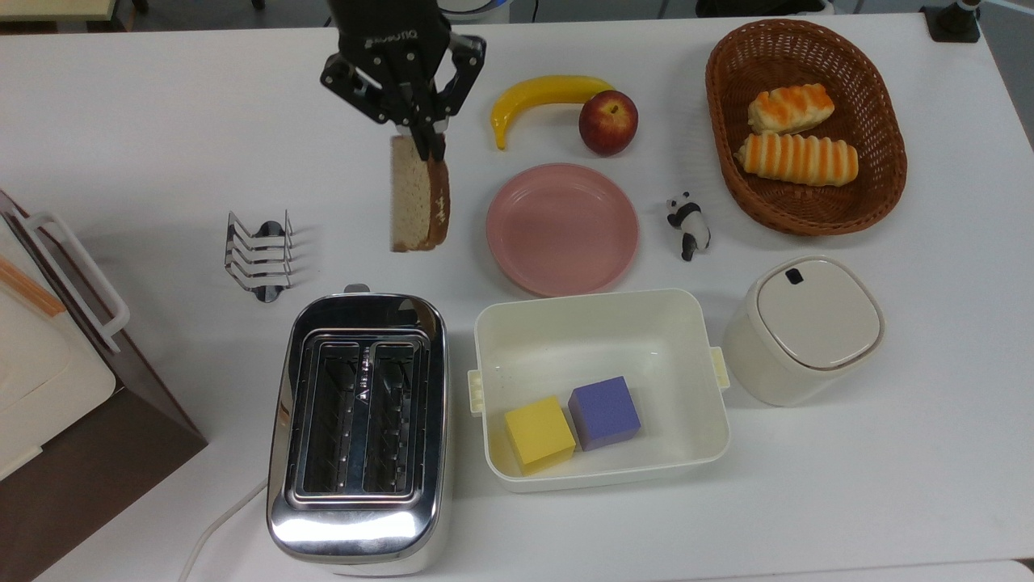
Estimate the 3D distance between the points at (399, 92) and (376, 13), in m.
0.080
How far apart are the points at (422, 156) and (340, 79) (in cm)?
9.1
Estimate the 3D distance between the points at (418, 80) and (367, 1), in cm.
7.8
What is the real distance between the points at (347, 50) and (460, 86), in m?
0.086
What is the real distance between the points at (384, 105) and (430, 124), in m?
0.039
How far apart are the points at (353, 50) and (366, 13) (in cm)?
5.4
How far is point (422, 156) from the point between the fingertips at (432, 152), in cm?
1.3
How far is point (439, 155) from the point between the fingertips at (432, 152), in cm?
1.4
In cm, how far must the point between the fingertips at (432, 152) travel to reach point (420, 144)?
2.1
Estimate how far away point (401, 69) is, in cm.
53.8
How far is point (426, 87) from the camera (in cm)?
54.2
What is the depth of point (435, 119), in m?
0.570
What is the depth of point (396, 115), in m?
0.569
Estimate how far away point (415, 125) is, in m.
0.579
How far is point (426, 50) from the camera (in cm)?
52.5
